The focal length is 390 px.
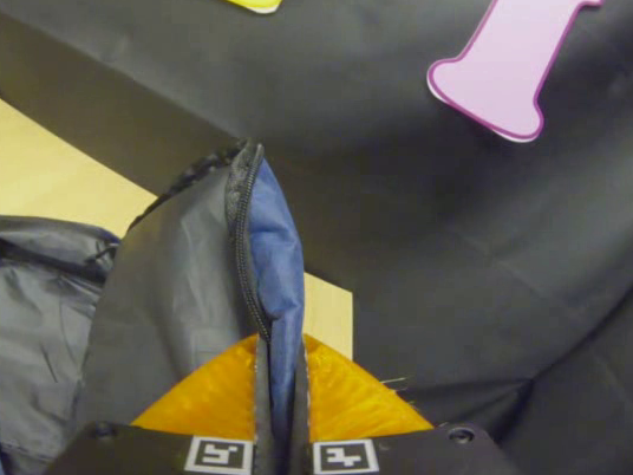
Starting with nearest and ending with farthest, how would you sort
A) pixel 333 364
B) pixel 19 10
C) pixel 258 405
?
1. pixel 258 405
2. pixel 333 364
3. pixel 19 10

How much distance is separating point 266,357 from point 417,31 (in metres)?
0.46

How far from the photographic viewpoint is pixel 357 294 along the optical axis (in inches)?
24.98

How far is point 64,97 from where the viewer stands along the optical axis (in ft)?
1.76

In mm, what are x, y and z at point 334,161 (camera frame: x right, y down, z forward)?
(26, -118, 523)

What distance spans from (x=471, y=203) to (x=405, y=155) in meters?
0.12

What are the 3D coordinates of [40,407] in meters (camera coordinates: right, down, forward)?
(-0.241, 0.186, 0.253)

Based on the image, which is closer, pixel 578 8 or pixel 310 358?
pixel 310 358

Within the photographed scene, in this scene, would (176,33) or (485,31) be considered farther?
(176,33)

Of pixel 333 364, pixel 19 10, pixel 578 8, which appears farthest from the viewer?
pixel 19 10

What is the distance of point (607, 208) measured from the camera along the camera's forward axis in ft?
1.53

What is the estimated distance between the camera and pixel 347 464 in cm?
6.7

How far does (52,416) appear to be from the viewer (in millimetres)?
255

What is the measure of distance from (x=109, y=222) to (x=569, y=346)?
810 mm

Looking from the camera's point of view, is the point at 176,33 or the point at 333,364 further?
the point at 176,33

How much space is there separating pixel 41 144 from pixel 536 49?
0.80 m

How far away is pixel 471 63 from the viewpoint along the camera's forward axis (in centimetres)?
41.6

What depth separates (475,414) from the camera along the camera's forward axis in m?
0.68

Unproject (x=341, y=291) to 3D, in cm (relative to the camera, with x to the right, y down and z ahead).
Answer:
(4.5, 10.4, 66.5)

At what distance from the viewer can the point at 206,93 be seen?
49.9cm

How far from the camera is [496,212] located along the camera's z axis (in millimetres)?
513

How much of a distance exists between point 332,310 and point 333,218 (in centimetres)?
17.2

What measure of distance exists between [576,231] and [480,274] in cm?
17.3
